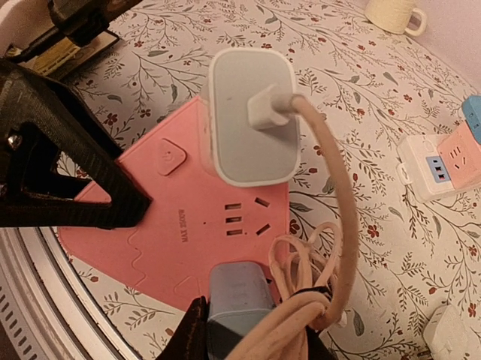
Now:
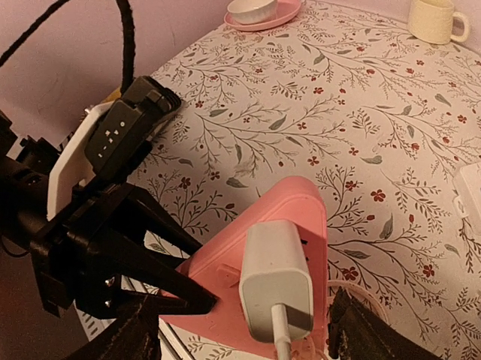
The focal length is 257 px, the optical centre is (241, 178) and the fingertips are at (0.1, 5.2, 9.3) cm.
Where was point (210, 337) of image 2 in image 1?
[132, 283]
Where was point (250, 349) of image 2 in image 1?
[185, 303]
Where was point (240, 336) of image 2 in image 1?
[172, 276]
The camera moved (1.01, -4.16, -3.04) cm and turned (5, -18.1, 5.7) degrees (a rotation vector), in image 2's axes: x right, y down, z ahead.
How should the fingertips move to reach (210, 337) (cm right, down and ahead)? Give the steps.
In image 1: (132, 283)
Lens distortion: too large to triangulate
Depth: about 15.5 cm
Right of the camera: about -2.2 cm
Down from the camera: about 11.2 cm
Offset = (right, down, depth) - fingertips = (-2.2, 11.2, 15.5) - (0.1, 5.2, 9.3) = (-2.3, 6.0, 6.2) cm
Between the fingers? no
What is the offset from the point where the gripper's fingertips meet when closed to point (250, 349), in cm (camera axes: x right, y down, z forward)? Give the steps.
In image 1: (185, 303)
Lens distortion: too large to triangulate
Depth: about 16.4 cm
Right of the camera: about 0.7 cm
Down from the camera: about 13.0 cm
Offset = (right, down, depth) - fingertips = (0.7, 13.0, 16.4) - (0.1, 5.2, 9.3) = (0.6, 7.8, 7.1) cm
Between the fingers? no
